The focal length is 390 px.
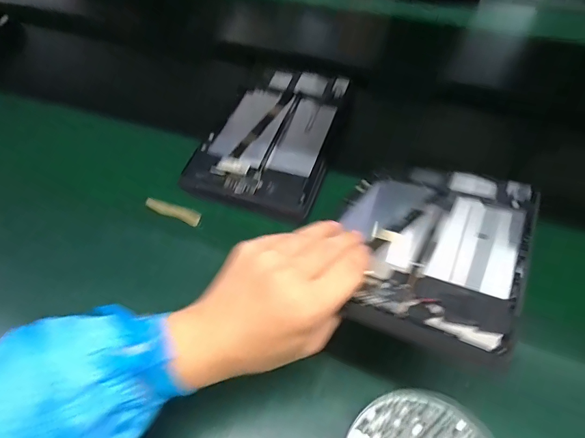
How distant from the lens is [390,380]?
0.354 m

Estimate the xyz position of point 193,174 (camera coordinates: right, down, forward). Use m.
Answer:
(-0.114, -0.051, 0.453)

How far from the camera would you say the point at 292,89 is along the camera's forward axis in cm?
54.2

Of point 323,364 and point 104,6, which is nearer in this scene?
point 323,364

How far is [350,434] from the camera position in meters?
0.298

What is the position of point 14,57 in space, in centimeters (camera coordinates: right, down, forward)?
(-54.1, -31.4, 76.4)

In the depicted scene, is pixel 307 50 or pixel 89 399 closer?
pixel 89 399

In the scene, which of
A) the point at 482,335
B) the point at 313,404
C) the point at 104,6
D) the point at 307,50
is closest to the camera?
the point at 482,335

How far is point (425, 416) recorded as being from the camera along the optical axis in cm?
30.6

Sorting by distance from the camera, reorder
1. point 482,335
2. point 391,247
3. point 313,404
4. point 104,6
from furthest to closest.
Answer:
1. point 104,6
2. point 313,404
3. point 391,247
4. point 482,335

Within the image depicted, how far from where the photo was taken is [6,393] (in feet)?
0.725

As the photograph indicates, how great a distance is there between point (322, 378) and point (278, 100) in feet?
1.177

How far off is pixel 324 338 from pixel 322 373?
0.313 ft

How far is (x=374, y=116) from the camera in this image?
0.800 meters

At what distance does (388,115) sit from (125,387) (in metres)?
0.721

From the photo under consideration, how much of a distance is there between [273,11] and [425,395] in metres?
0.980

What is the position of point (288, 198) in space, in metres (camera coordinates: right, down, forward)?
(-0.005, -0.023, 0.435)

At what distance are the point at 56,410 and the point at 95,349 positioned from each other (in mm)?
36

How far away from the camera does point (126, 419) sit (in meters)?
0.236

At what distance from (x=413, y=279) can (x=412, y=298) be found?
0.057 feet

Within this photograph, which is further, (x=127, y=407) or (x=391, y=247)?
(x=391, y=247)

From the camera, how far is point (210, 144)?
1.601ft

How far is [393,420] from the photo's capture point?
304mm
